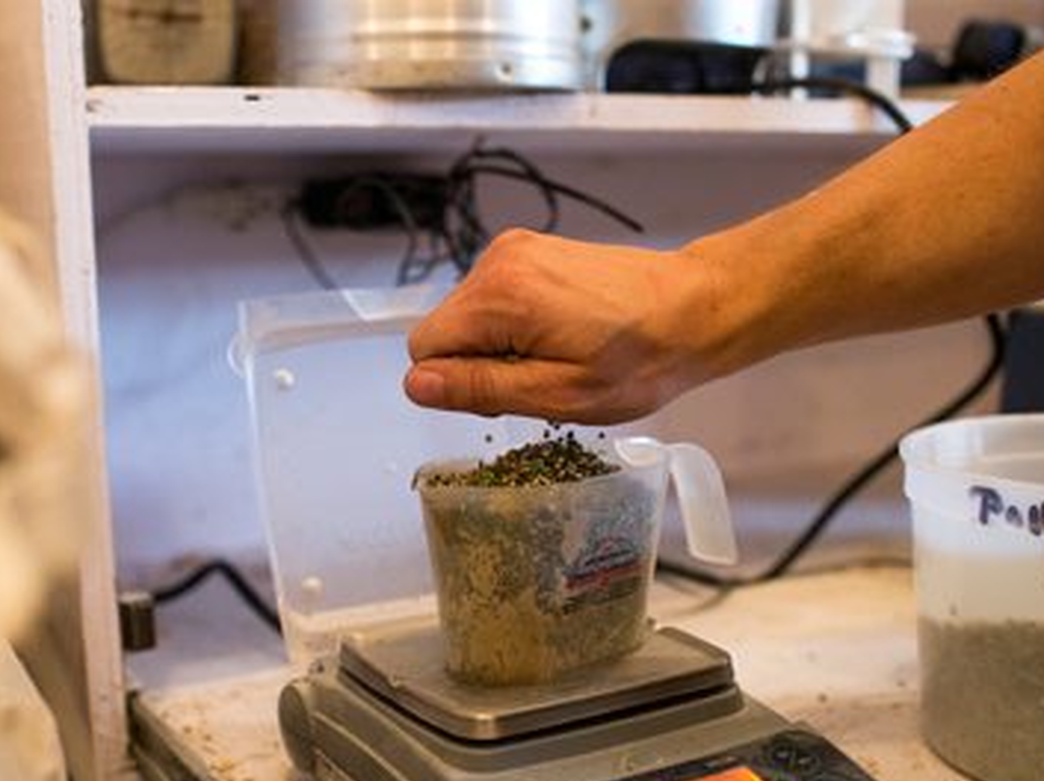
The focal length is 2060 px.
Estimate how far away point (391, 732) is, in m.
0.882
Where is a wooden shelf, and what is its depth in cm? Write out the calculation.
Location: (459, 122)
Opposite edges: (87, 116), (939, 110)
Size in pixels = √((939 − 87)² + (116 − 110)²) = 852 px
Physical size ≈ 44.1 cm
Distance from the camera = focal length × physical size / size in pixels = 2060 × 44.1 / 852 = 106.6 cm
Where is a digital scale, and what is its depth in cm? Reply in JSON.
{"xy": [516, 767], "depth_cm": 85.2}
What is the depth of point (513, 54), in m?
1.032
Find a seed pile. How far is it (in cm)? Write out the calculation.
Location: (530, 465)
Opposite edges: (424, 483), (613, 465)
Size in pixels = √((613 − 424)² + (483 − 465)²) = 190 px
Physical size ≈ 8.5 cm
Distance from the camera = focal length × physical size / size in pixels = 2060 × 8.5 / 190 = 92.2 cm
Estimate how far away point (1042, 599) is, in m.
0.919
